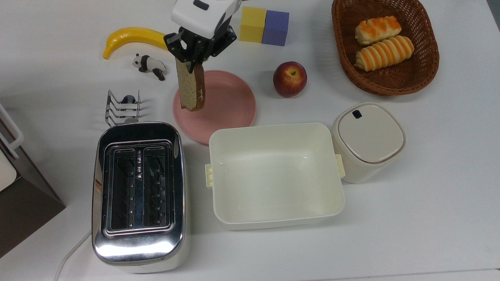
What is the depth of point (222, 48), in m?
0.695
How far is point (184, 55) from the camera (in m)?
0.673
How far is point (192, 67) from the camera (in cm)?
71.6
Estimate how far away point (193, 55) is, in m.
0.680
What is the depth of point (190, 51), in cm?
67.2
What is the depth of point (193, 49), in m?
0.655
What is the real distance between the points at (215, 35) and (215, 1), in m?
0.087
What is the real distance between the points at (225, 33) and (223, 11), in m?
0.143
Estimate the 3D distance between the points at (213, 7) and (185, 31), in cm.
10.7
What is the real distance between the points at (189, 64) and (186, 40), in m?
0.079
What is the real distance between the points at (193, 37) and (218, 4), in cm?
12.0
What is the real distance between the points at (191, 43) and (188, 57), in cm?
4.5
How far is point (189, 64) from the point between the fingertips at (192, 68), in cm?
2.8
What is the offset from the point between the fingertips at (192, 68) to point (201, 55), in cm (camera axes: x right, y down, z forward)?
1.9, -1.7, -3.6
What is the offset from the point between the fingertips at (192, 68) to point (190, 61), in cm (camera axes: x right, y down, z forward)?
0.0, -0.5, -4.5
